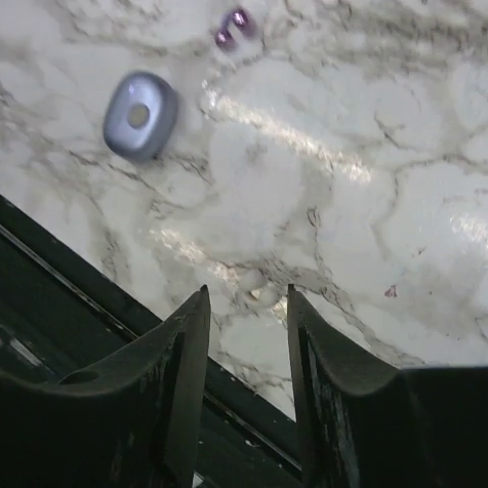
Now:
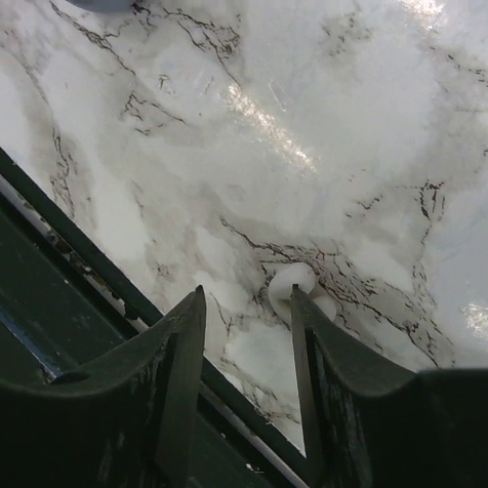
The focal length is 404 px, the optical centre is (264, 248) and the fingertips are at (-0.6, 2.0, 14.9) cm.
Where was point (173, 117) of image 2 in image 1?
[177, 206]
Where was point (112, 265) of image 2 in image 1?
[141, 307]
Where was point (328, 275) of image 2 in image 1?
[272, 273]
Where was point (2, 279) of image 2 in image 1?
[60, 343]
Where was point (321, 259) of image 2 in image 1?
[266, 264]
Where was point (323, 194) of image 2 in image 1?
[260, 227]
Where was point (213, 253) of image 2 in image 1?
[205, 279]
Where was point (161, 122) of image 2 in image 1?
[170, 211]
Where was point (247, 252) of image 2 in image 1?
[225, 272]
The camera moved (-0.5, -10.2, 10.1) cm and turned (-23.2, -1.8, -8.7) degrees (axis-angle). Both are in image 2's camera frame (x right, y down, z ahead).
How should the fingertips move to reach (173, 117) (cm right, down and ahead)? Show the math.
In image 1: (177, 206)
Lens distortion: small
With the camera's turn undone = (177, 206) rotated by (23.2, 1.8, 8.7) degrees = (201, 10)
Shift in y = 10 - 117 = -107 px
Pixels from centre = 10 - 248 = -238 px
Depth = (focal length * move down - pixels from centre * move ahead) / shift = (404 * (-10.2) - (-238) * 10.1) / (-107) = (-4120.8 - (-2403.8)) / (-107) = -1717 / (-107) = 16.0 cm
Right of the camera = (x - centre x) * depth / focal length = (173 - 264) * 16.0 / 404 = -3.6 cm
Down from the camera = (y - centre y) * depth / focal length = (117 - 248) * 16.0 / 404 = -5.2 cm
From the fingertips = (right, down, depth) - fingertips = (-3.6, -5.2, 16.0) - (-0.6, 2.0, 14.9) = (-3.0, -7.2, 1.1) cm
Between the fingers? no
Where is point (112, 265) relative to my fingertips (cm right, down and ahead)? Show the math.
In image 1: (141, 307)
Lens distortion: small
With the camera's turn undone = (141, 307) rotated by (23.2, 1.8, 8.7) degrees = (156, 122)
Shift in y = 122 - 265 = -143 px
Pixels from centre = 122 - 248 = -126 px
Depth = (focal length * move down - pixels from centre * move ahead) / shift = (404 * (-10.2) - (-126) * 10.1) / (-143) = (-4120.8 - (-1272.6)) / (-143) = -2848.2 / (-143) = 19.9 cm
Right of the camera = (x - centre x) * depth / focal length = (112 - 264) * 19.9 / 404 = -7.5 cm
Down from the camera = (y - centre y) * depth / focal length = (265 - 248) * 19.9 / 404 = 0.8 cm
From the fingertips = (right, down, depth) - fingertips = (-7.5, 0.8, 19.9) - (-0.6, 2.0, 14.9) = (-6.9, -1.2, 5.0) cm
Between the fingers? no
